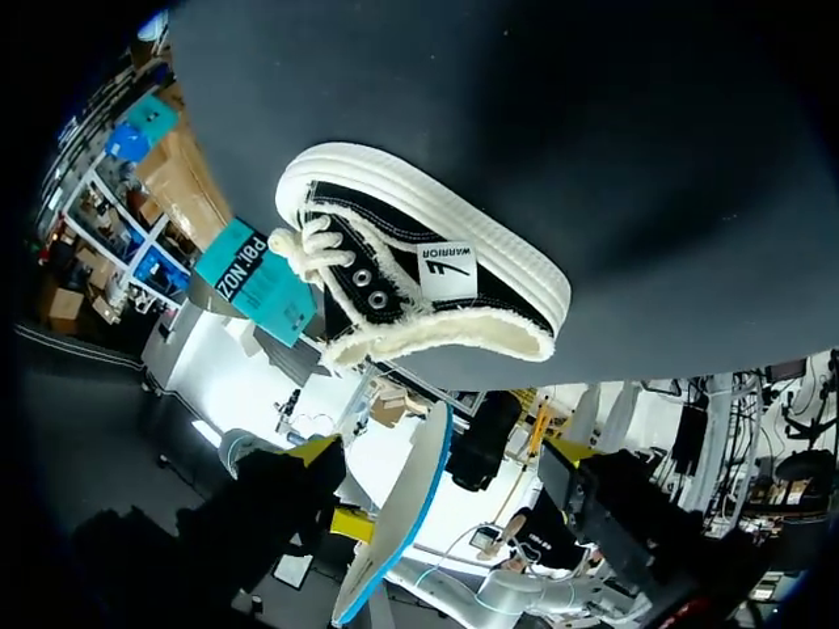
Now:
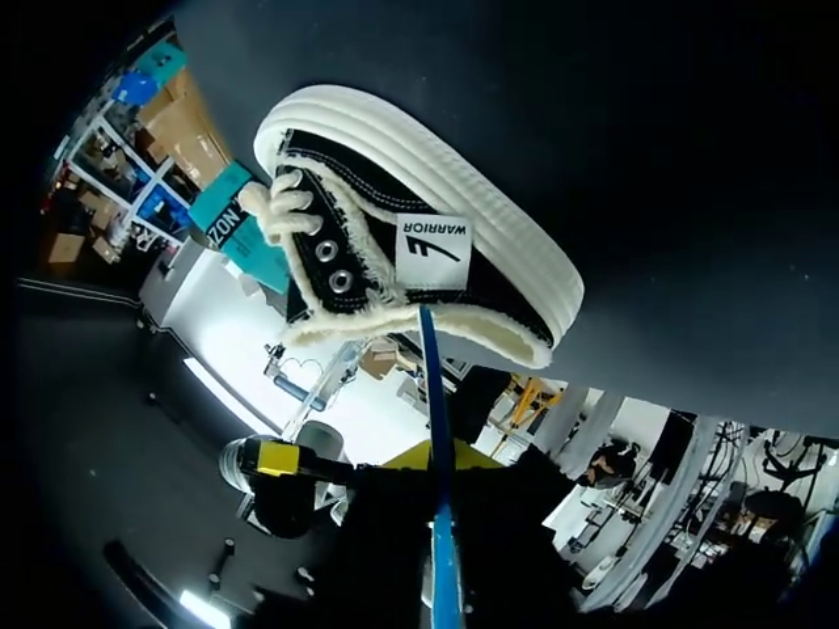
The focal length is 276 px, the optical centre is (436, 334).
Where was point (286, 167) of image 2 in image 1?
[314, 213]
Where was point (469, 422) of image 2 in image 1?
[486, 459]
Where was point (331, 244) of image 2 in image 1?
[365, 272]
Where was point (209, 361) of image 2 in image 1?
[217, 422]
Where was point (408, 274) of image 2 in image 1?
[431, 289]
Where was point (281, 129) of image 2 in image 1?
[305, 180]
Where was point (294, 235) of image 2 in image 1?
[331, 267]
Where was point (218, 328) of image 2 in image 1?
[224, 389]
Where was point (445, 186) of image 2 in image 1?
[449, 219]
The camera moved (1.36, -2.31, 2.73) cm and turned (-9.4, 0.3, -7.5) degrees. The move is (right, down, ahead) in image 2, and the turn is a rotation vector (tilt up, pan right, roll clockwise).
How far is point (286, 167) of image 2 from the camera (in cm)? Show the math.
In image 1: (314, 213)
Lens distortion: too large to triangulate
Depth by eye ~ 11.6 cm
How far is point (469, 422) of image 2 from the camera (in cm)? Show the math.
In image 1: (486, 459)
Lens distortion: too large to triangulate
Depth by eye ~ 210.4 cm
